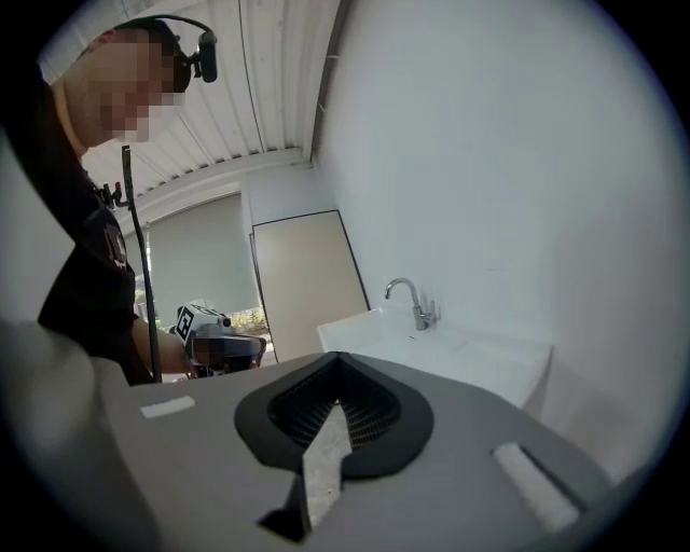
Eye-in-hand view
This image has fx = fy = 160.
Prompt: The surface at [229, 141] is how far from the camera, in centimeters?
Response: 140.2 centimeters

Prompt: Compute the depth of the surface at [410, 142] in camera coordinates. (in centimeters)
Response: 55.0 centimeters

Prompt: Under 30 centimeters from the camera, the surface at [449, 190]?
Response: no

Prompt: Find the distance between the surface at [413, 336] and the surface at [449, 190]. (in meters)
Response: 0.618 meters

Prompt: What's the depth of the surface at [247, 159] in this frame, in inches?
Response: 69.4 inches

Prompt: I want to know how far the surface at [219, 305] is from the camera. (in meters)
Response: 1.893 meters

